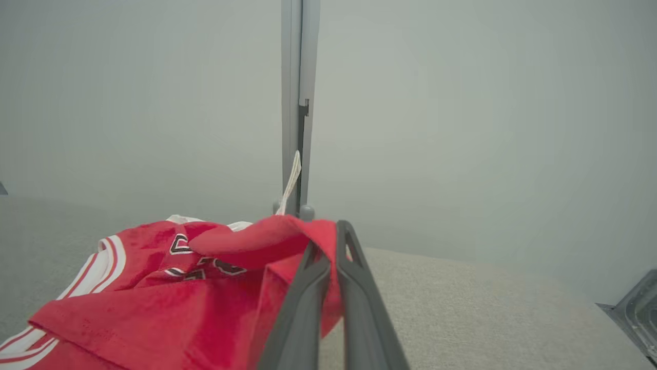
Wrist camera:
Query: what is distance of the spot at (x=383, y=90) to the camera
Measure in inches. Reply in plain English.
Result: Seen from the camera, the spot at (x=383, y=90) lies at a depth of 19.9 inches.
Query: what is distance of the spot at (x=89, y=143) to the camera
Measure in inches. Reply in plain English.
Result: Seen from the camera, the spot at (x=89, y=143) lies at a depth of 25.5 inches.
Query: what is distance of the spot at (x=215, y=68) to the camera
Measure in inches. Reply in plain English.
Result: Seen from the camera, the spot at (x=215, y=68) lies at a depth of 20.6 inches.
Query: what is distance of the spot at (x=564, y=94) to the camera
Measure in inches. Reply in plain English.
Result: Seen from the camera, the spot at (x=564, y=94) lies at a depth of 18.0 inches.
